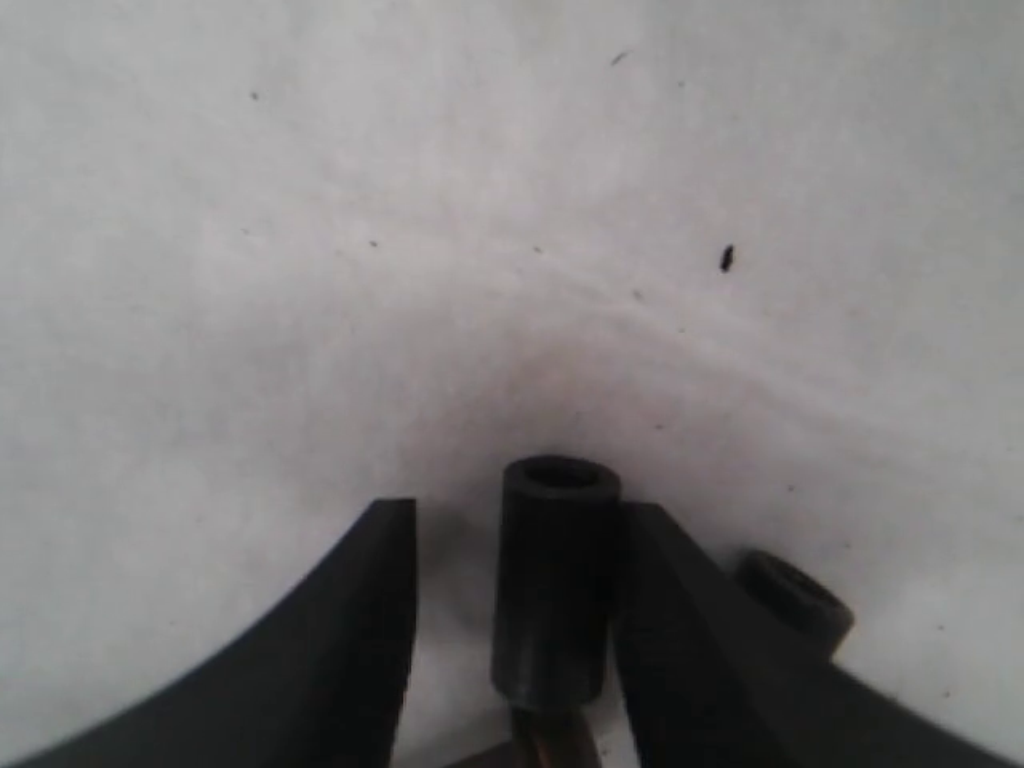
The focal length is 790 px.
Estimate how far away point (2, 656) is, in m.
0.124
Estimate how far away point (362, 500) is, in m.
0.129
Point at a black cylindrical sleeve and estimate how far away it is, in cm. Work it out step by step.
Position in the image: (556, 583)
Edges: (549, 712), (566, 458)
Span in pixels = √((566 − 549)² + (712 − 458)²) = 255 px
Physical span ≈ 3.7 cm
Distance from the camera = focal length × physical span ÷ span in pixels = 790 × 3.7 ÷ 255 = 11.5 cm
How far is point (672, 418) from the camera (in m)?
0.134
